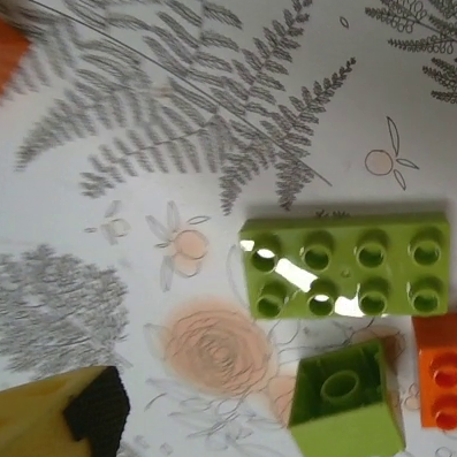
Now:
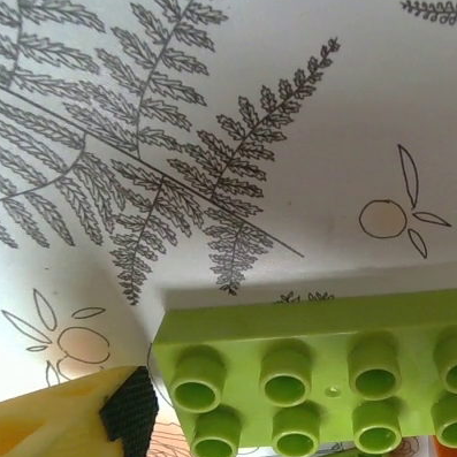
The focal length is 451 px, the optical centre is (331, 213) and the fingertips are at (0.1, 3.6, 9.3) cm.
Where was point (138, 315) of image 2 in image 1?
[228, 223]
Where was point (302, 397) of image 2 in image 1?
[327, 267]
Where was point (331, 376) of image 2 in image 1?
[345, 261]
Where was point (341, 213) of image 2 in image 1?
[354, 158]
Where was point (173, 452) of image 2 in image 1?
[234, 339]
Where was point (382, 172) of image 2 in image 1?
[378, 132]
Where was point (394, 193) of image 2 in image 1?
[385, 146]
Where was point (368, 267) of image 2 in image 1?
[370, 195]
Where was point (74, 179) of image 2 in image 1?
[207, 130]
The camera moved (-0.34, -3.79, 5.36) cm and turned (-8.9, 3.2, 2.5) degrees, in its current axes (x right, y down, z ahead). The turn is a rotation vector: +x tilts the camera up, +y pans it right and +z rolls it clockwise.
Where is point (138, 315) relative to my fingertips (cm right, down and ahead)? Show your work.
Same point in image 1: (228, 223)
Lens distortion: small
With the camera's turn undone = (228, 223) rotated by (8.9, -3.2, -2.5) degrees = (199, 157)
Parallax in y = 157 - 315 = -158 px
Pixels from centre = 157 - 213 = -56 px
Depth = (focal length · move down - pixels from centre · move ahead) / parallax = (451 · (-3.79) - (-56) · 5.36) / (-158) = (-1709.29 - (-300.16)) / (-158) = -1409.13 / (-158) = 8.9 cm
Right of the camera = (x - centre x) · depth / focal length = (138 - 331) · 8.9 / 451 = -3.8 cm
Down from the camera = (y - centre y) · depth / focal length = (315 - 213) · 8.9 / 451 = 2.0 cm
From the fingertips = (right, down, depth) - fingertips = (-3.8, 2.0, 8.9) - (0.1, 3.6, 9.3) = (-3.9, -1.6, -0.4) cm
Between the fingers? maybe
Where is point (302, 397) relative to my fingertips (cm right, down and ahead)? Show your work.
Same point in image 1: (327, 267)
Lens distortion: small
With the camera's turn undone = (327, 267) rotated by (8.9, -3.2, -2.5) degrees = (303, 197)
Parallax in y = 197 - 397 = -200 px
Pixels from centre = 197 - 213 = -16 px
Depth = (focal length · move down - pixels from centre · move ahead) / parallax = (451 · (-3.79) - (-16) · 5.36) / (-200) = (-1709.29 - (-85.76)) / (-200) = -1623.53 / (-200) = 8.1 cm
Right of the camera = (x - centre x) · depth / focal length = (302 - 331) · 8.1 / 451 = -0.5 cm
Down from the camera = (y - centre y) · depth / focal length = (397 - 213) · 8.1 / 451 = 3.3 cm
From the fingertips = (right, down, depth) - fingertips = (-0.5, 3.3, 8.1) - (0.1, 3.6, 9.3) = (-0.6, -0.3, -1.2) cm
Between the fingers? yes
